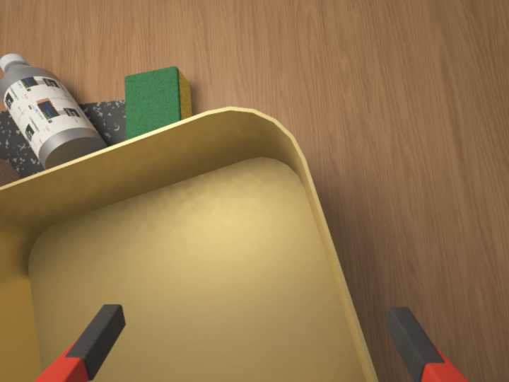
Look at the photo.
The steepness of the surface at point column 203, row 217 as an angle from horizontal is 0°.
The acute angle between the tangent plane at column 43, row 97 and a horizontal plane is 37°.
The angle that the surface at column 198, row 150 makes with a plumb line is 0°.
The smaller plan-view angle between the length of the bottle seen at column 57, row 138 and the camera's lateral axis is 50°.
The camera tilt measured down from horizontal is 77°.
